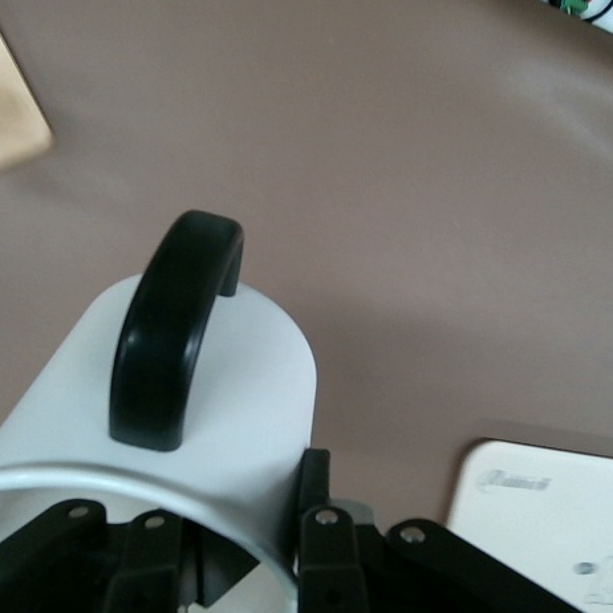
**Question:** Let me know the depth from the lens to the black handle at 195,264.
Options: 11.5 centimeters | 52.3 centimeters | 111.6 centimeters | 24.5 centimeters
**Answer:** 11.5 centimeters

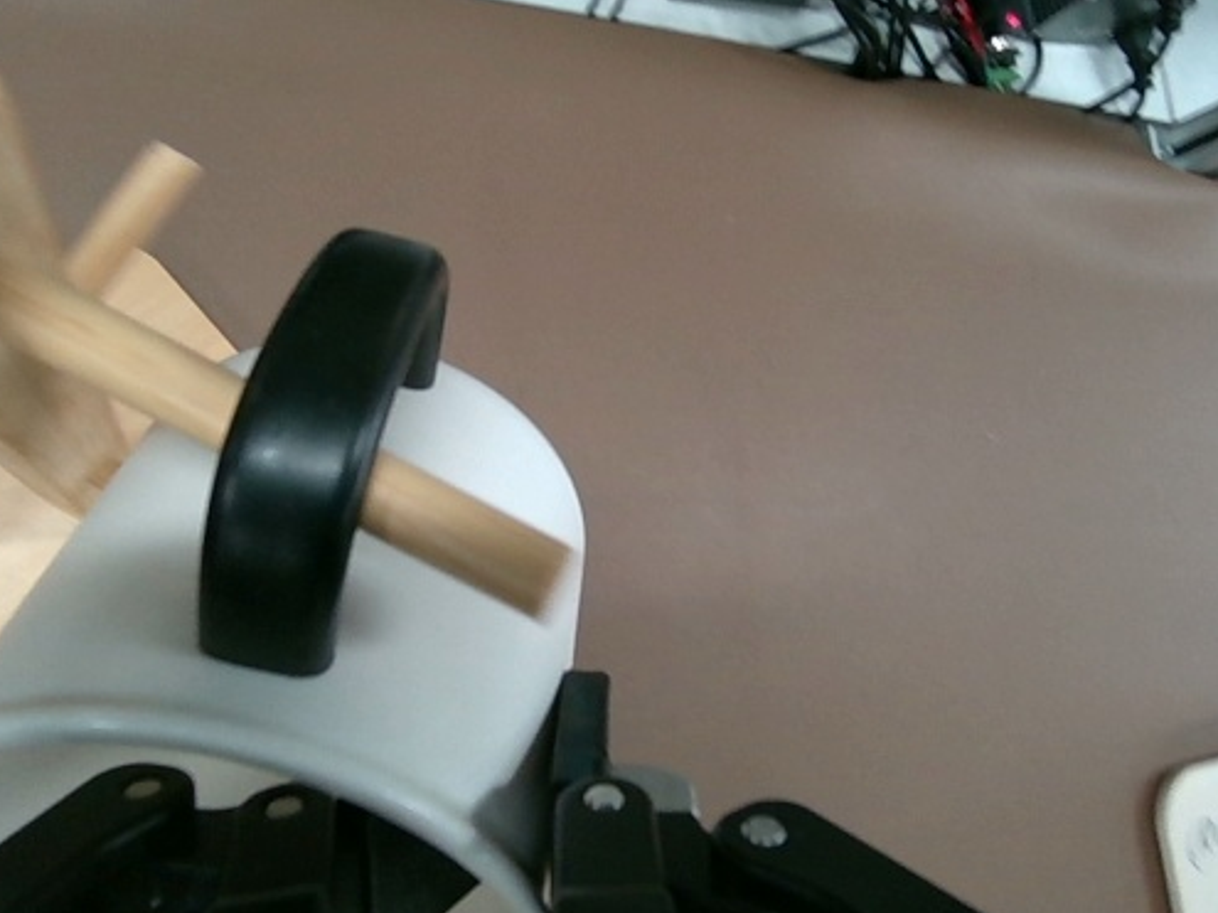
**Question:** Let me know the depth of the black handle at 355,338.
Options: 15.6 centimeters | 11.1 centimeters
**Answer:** 11.1 centimeters

